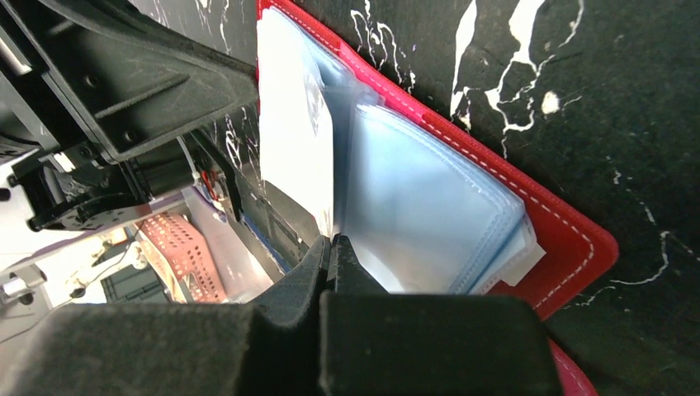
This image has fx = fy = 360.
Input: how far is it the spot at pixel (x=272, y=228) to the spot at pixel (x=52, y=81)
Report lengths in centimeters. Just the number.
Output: 17.3
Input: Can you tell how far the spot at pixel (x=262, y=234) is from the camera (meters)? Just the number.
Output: 0.333
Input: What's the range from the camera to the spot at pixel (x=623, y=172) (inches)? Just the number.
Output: 2.8
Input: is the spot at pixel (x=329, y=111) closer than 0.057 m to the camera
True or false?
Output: False
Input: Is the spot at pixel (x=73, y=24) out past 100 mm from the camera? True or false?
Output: True
